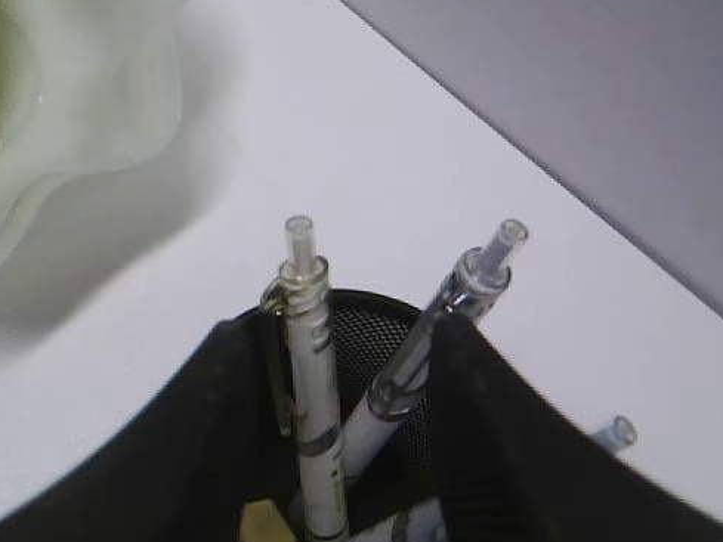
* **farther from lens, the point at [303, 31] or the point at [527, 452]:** The point at [303, 31].
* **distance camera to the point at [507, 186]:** 29.1 cm.
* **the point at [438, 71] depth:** 30.9 cm.
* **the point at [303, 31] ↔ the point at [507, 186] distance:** 10.7 cm.
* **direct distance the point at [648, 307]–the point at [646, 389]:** 3.2 cm.
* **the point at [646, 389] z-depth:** 26.8 cm.
